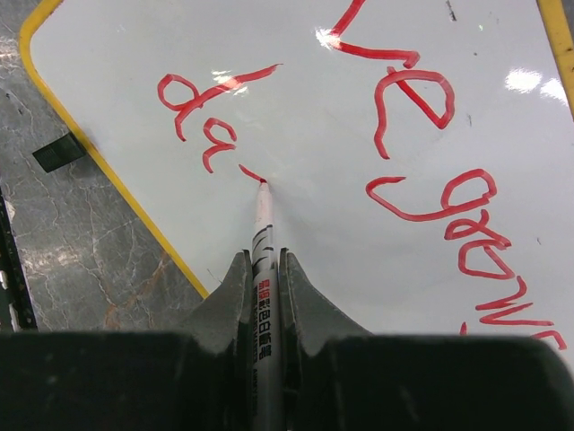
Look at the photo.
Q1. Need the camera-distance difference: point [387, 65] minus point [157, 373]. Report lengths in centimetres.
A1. by 12.3 cm

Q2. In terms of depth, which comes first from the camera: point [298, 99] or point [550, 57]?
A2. Point [550, 57] is closest.

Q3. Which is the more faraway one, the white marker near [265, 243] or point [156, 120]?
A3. Point [156, 120] is farther.

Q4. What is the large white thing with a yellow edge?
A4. It is a whiteboard.

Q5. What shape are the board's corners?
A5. Rounded

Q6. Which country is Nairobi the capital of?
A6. Kenya

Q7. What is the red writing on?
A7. The red writing is on the whiteboard.

